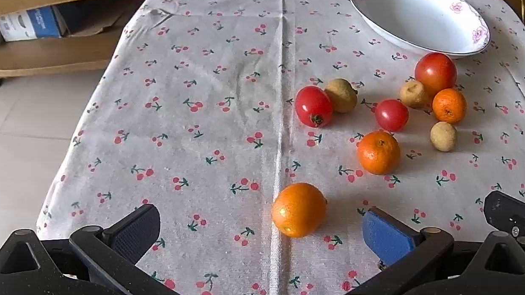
To end up at the bowl at (413, 13), should the large red tomato at (312, 102) be nudged left or right?

right

When the large red tomato at (312, 102) is moved to the orange at (298, 209), is the motion up or down in the image?

down

To reach the bowl at (413, 13), which vertical direction in the picture must the large red tomato at (312, 102) travel?

up

Compared with the bowl at (413, 13), is the orange at (298, 209) on the right or the left in the picture?

left

Does the orange at (298, 209) span less than 0.047 m in width?

yes

If the robot picked up the bowl at (413, 13) and set it down at the large red tomato at (312, 102), would the object move farther from the camera or closer to the camera?

closer

camera-relative depth of the bowl at (413, 13) versus the orange at (298, 209): closer or farther?

farther

Would a finger opening of 0.06 m be too small for the large red tomato at (312, 102)?

no

